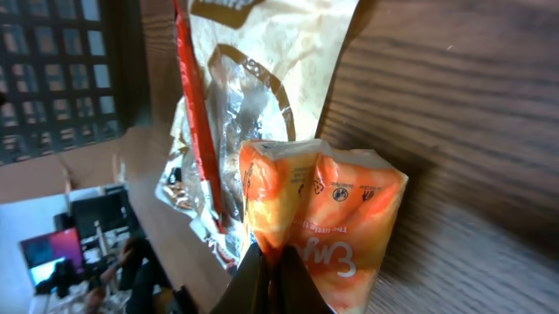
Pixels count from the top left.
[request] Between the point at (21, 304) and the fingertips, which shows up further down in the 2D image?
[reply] the point at (21, 304)
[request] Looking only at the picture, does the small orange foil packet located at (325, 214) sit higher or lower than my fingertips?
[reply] higher
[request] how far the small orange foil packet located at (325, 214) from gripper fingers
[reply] approx. 23 mm
